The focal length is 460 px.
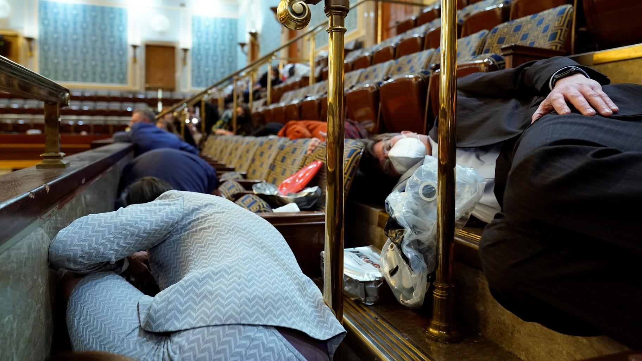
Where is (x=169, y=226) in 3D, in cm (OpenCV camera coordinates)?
(-31, 10, 96)

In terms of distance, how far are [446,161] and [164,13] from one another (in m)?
11.3

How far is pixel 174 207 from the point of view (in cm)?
97

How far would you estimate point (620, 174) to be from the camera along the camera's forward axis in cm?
61

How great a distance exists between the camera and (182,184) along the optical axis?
230cm

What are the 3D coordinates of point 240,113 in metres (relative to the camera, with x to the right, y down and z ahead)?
(-0.85, -0.71, 4.86)

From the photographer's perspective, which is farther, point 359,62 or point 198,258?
point 359,62

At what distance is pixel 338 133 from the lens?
0.82 m

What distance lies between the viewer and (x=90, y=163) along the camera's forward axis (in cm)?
148

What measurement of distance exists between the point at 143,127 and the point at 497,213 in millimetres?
3138

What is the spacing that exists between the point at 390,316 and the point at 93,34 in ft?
37.5

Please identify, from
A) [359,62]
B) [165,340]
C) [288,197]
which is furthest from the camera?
[359,62]

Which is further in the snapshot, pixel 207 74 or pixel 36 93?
pixel 207 74

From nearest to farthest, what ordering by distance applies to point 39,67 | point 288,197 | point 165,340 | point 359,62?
point 165,340
point 288,197
point 359,62
point 39,67

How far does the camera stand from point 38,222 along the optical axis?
2.62ft

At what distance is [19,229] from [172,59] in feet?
36.6

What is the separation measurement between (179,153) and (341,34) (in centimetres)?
186

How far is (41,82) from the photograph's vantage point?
3.47ft

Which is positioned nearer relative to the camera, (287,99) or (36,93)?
(36,93)

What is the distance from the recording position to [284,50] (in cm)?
909

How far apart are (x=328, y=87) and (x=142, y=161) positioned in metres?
1.82

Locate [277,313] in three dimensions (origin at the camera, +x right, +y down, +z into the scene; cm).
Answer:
(-7, 22, 78)

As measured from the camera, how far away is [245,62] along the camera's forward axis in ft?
37.0
